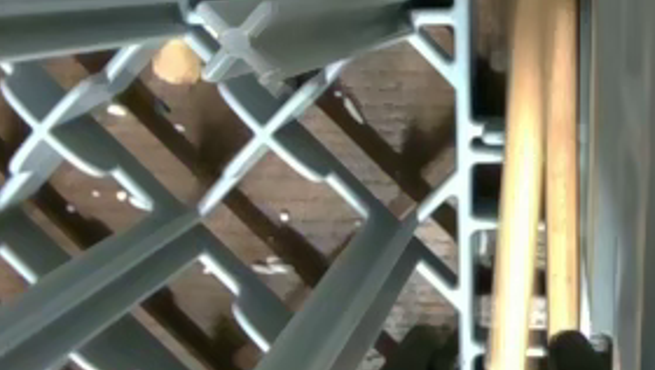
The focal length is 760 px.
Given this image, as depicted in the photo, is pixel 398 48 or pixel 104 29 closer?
pixel 104 29

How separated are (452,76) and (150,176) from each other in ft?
0.261

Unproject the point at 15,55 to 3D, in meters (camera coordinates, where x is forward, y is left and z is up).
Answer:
(0.133, 0.048, 0.021)

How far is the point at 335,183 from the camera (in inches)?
6.98

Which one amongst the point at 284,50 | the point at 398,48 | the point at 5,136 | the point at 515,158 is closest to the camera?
the point at 284,50

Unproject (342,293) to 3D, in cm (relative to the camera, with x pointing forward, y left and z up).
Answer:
(14.5, -0.4, -2.0)

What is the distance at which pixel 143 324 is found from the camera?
0.221 m

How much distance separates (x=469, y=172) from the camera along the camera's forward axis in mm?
169

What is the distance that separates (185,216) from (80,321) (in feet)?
0.134

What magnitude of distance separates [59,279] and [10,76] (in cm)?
6.0

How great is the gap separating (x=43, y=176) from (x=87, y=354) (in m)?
0.047

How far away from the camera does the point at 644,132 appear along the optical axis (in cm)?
8.0

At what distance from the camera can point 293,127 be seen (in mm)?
178

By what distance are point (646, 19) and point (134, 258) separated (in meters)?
0.122

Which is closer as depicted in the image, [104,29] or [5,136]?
[104,29]

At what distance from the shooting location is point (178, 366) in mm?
219

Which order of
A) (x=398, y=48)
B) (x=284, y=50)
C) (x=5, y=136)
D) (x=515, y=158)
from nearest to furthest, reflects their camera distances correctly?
(x=284, y=50), (x=515, y=158), (x=398, y=48), (x=5, y=136)

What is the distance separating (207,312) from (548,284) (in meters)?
0.096

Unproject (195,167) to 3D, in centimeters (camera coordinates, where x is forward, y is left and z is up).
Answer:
(20.7, 3.2, 0.5)

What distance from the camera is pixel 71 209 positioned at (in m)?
0.223

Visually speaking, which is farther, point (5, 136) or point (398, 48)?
point (5, 136)

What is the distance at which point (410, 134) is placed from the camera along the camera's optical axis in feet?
0.606

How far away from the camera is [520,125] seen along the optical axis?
0.487 feet
